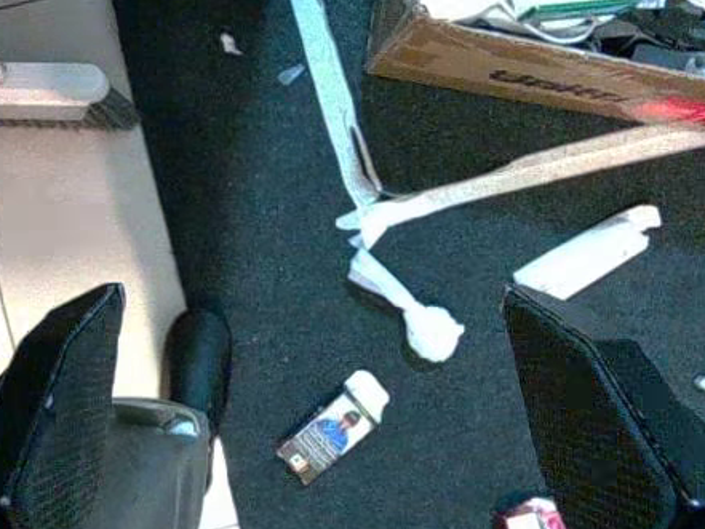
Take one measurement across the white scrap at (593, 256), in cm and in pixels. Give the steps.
Physical size ≈ 4.7 cm
Endpoints: (580, 235), (605, 276)
Size in pixels = sqrt((605 - 580)^2 + (276 - 235)^2) = 48 px
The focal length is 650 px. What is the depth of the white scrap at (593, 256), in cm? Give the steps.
Depth = focal length * physical size / size in pixels = 650 * 4.7 / 48 = 63.6 cm
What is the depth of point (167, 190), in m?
0.663
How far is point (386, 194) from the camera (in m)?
0.663
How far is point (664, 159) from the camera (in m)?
0.673
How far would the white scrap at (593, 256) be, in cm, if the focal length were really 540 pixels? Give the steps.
Depth = focal length * physical size / size in pixels = 540 * 4.7 / 48 = 52.9 cm
